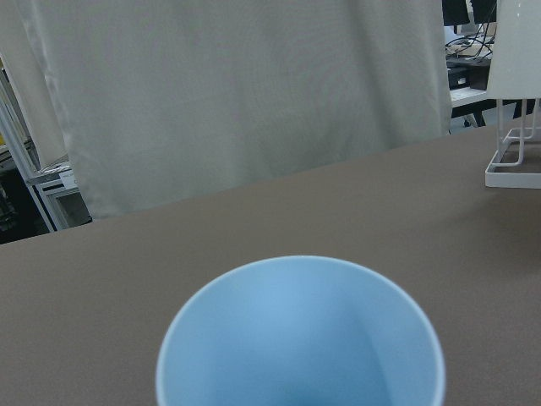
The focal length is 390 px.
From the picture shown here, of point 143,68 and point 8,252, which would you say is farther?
point 143,68

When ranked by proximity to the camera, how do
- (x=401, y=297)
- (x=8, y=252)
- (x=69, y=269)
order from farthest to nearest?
(x=8, y=252), (x=69, y=269), (x=401, y=297)

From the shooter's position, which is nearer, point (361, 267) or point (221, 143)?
point (361, 267)

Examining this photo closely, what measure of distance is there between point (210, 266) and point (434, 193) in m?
0.223

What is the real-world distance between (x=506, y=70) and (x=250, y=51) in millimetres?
807

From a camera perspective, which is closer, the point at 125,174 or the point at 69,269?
the point at 69,269

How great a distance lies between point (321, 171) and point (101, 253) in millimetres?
281

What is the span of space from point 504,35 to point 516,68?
0.030m

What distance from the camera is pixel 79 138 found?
1062 millimetres

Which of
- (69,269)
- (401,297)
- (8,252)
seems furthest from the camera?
(8,252)

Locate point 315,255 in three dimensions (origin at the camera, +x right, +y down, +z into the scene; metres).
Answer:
(0.037, 0.041, 0.324)

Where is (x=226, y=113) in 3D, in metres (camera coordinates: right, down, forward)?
(-0.121, -0.247, 1.063)

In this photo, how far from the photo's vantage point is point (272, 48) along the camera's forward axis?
3.351ft

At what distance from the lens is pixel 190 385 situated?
0.126 metres

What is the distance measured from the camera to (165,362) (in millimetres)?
116

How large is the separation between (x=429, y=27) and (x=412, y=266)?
929mm

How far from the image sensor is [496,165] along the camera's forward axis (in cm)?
37.4

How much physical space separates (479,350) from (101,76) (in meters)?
1.058

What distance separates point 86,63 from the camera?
1.000 m

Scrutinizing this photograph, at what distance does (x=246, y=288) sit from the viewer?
0.150 m

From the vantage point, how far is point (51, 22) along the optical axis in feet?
3.155

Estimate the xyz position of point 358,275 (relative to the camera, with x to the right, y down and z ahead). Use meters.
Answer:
(0.032, 0.025, 0.142)

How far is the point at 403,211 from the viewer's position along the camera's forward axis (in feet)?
1.180
